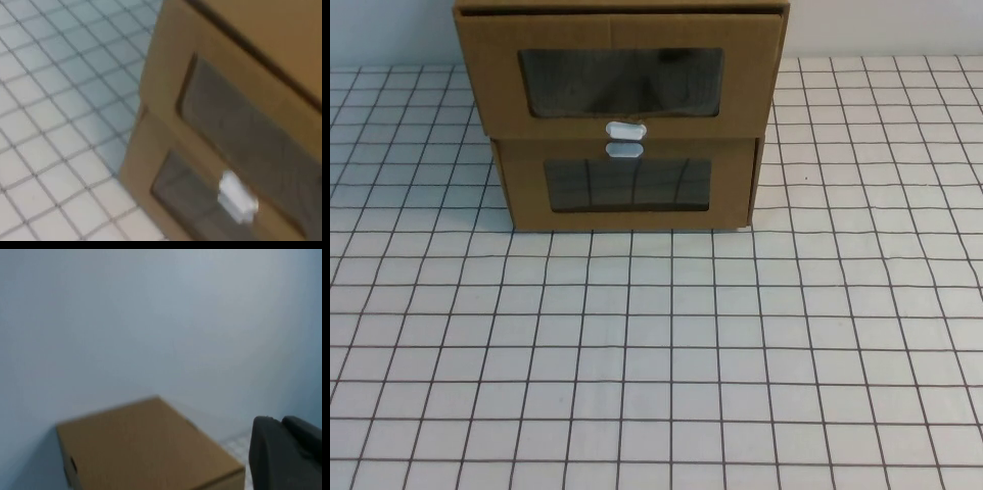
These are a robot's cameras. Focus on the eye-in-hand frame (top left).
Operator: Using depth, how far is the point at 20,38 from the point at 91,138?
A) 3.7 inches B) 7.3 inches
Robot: B) 7.3 inches
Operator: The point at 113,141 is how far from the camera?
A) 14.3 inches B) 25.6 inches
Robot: B) 25.6 inches
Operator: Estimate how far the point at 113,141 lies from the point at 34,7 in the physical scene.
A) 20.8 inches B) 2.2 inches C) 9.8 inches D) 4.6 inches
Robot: C) 9.8 inches
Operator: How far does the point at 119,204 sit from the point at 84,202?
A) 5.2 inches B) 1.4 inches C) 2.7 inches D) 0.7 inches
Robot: B) 1.4 inches
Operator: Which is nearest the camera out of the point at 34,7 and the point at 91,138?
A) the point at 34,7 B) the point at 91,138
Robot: B) the point at 91,138
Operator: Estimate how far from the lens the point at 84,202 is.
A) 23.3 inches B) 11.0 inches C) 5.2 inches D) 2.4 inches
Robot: A) 23.3 inches
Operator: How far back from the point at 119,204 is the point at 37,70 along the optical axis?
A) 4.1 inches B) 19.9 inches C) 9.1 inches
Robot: A) 4.1 inches
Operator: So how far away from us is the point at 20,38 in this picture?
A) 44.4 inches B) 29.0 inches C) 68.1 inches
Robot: B) 29.0 inches
